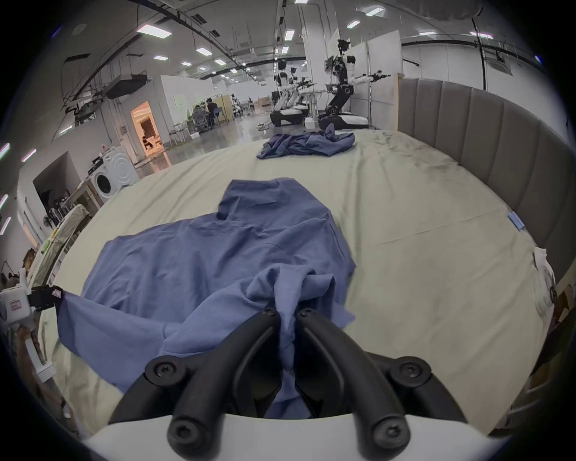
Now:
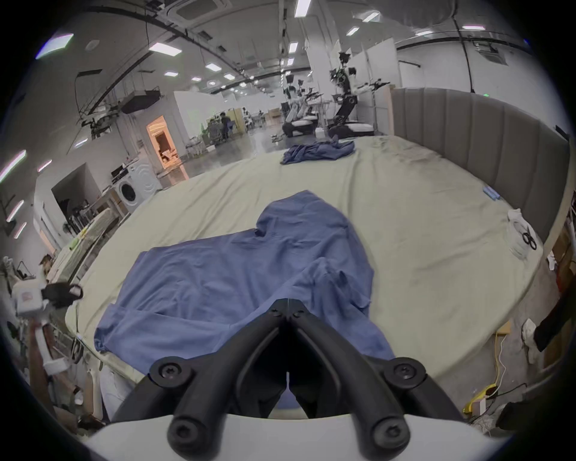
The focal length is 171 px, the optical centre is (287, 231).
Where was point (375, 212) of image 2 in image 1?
[398, 262]
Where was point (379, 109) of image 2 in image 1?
[375, 102]
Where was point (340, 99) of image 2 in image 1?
[335, 88]
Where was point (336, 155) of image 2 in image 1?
[331, 149]
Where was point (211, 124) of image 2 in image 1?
[196, 110]
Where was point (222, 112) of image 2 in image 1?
[209, 99]
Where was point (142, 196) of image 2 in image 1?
[117, 187]
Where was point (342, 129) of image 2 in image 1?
[335, 120]
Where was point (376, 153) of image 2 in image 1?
[382, 151]
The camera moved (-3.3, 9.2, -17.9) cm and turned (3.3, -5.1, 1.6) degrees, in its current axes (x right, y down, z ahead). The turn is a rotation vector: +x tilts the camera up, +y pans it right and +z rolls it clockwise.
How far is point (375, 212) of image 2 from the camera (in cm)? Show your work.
Same point in image 1: (398, 262)
Lens distortion: too large to triangulate
Estimated depth ≈ 36.6 cm
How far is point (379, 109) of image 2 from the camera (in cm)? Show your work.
Same point in image 1: (375, 102)
Lens distortion: too large to triangulate
Estimated depth ≈ 237.4 cm
